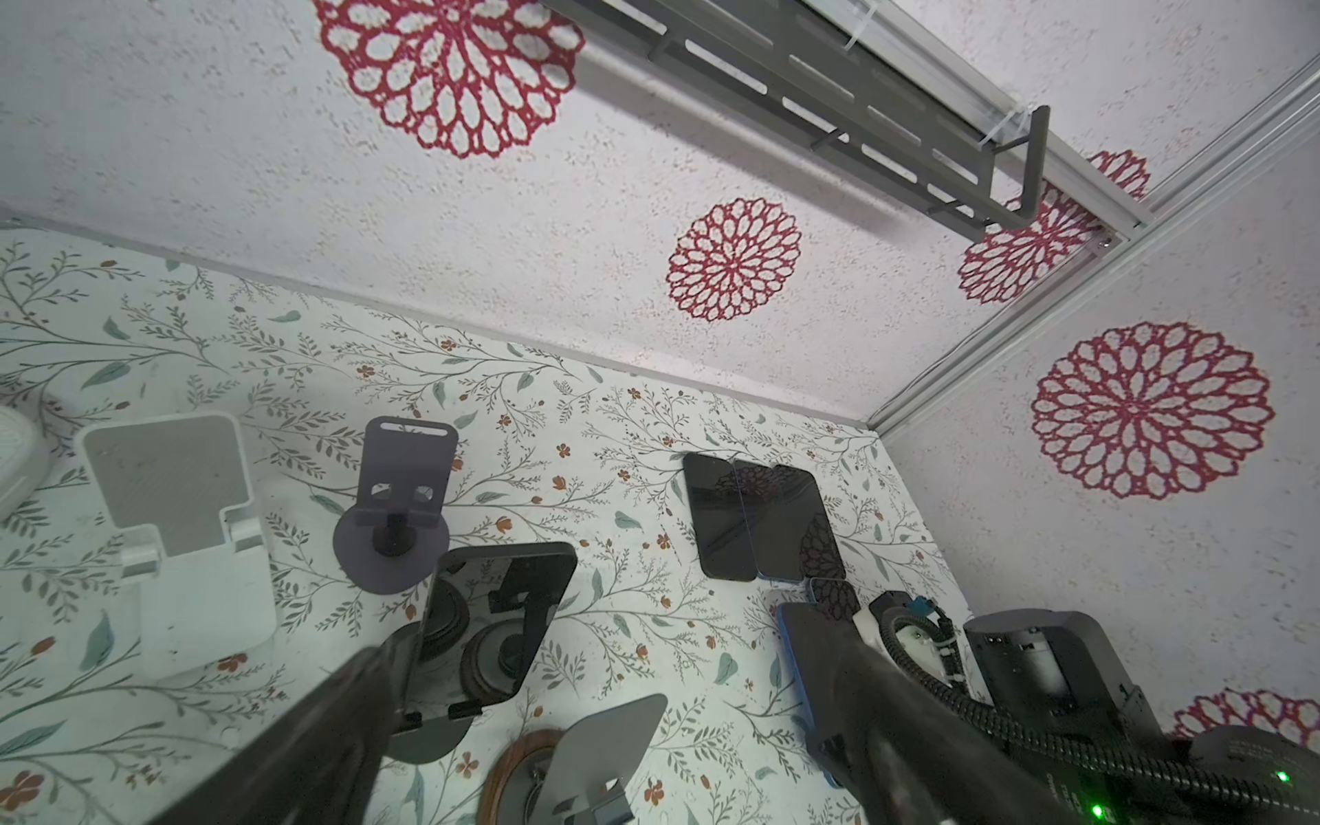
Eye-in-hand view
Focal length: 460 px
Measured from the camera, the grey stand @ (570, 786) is 9 in away.
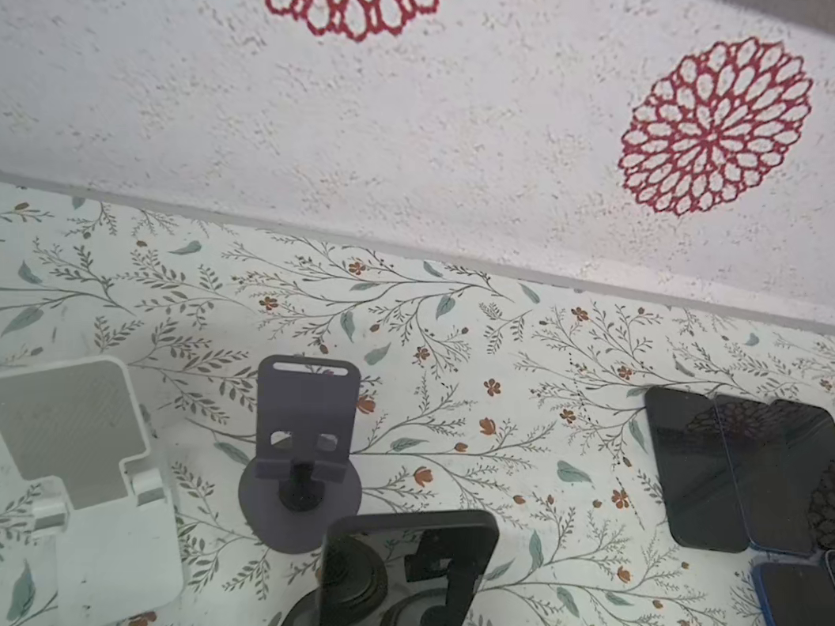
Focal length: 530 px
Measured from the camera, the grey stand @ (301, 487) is 15 in away.
